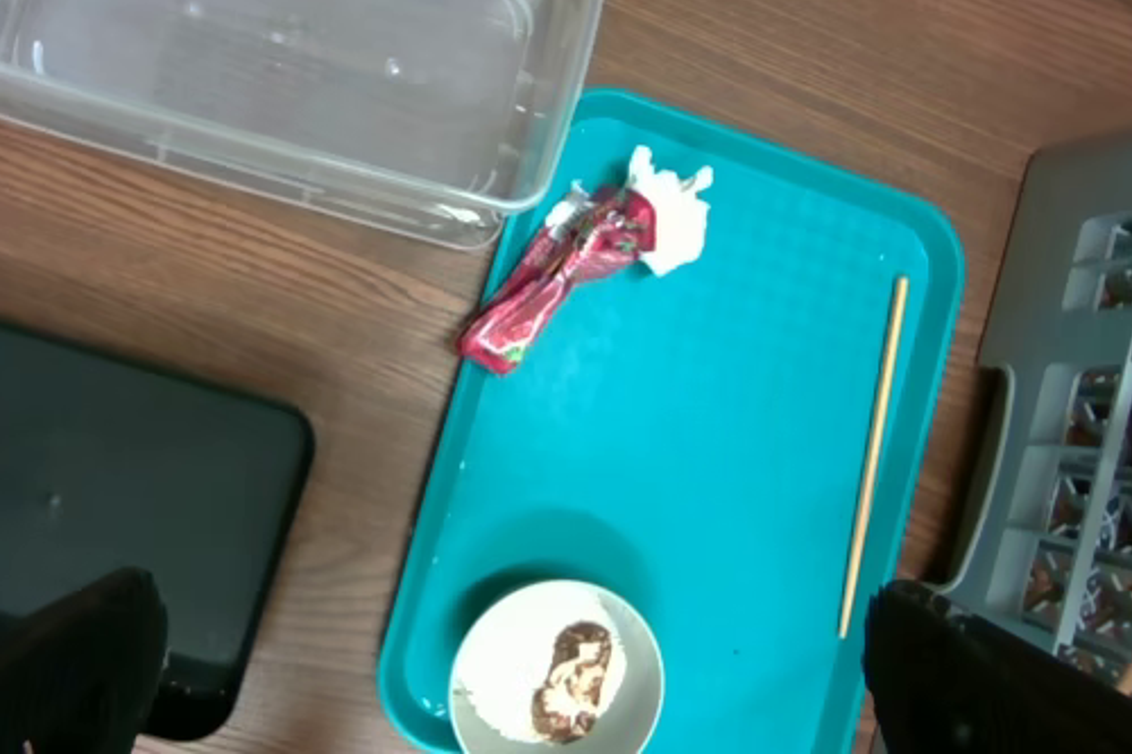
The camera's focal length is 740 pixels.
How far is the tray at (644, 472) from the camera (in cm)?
48.4
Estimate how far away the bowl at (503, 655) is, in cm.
42.8
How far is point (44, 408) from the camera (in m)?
0.410
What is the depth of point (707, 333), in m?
0.474
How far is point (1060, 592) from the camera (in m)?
0.406
